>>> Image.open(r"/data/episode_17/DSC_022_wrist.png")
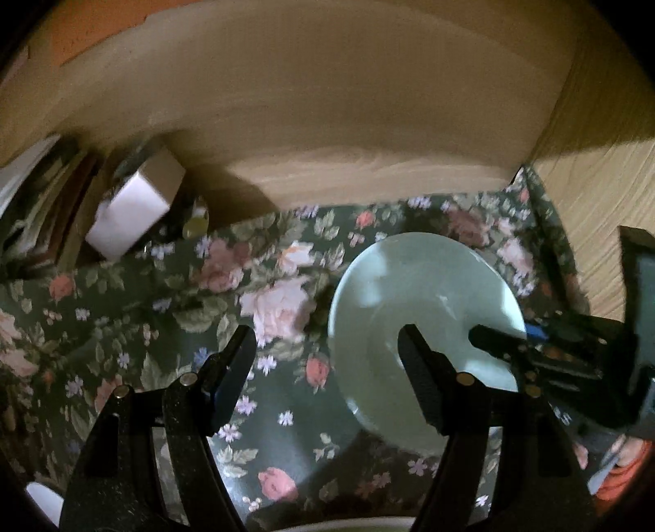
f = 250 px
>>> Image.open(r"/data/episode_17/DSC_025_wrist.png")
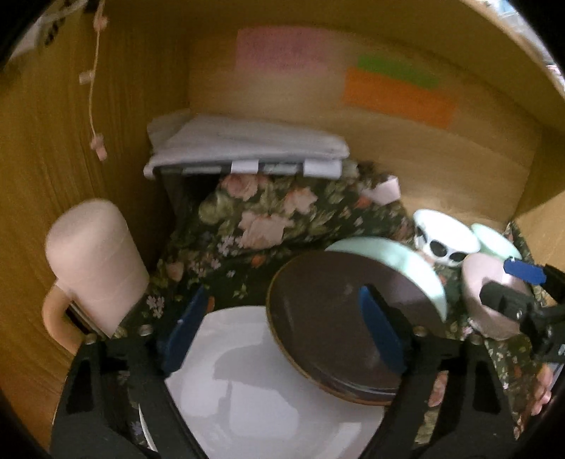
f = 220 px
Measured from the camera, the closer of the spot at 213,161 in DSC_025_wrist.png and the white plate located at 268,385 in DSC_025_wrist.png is the white plate located at 268,385 in DSC_025_wrist.png.
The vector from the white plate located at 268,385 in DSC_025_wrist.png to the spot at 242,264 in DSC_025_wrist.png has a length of 15.5 centimeters.
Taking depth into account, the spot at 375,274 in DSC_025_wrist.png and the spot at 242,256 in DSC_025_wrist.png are 17.1 centimeters apart.
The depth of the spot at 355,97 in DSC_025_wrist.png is 28.6 centimeters.
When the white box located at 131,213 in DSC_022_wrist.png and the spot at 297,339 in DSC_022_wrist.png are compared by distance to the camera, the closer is the white box located at 131,213 in DSC_022_wrist.png.
